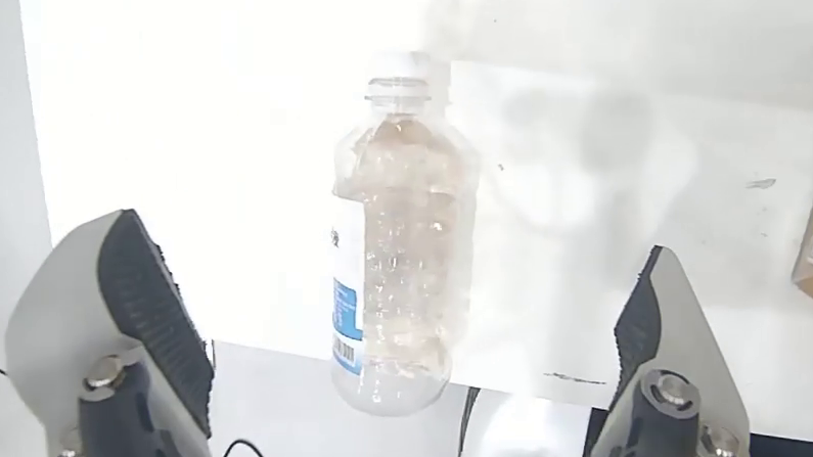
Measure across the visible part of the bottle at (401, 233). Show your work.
True size ≈ 18.3 cm
Opposite edges: (393, 414), (410, 52)
Size in the image = √((410 − 393)² + (414 − 52)²) = 362 px
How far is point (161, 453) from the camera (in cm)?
7.8
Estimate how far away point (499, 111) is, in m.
0.256
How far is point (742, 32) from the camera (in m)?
0.223
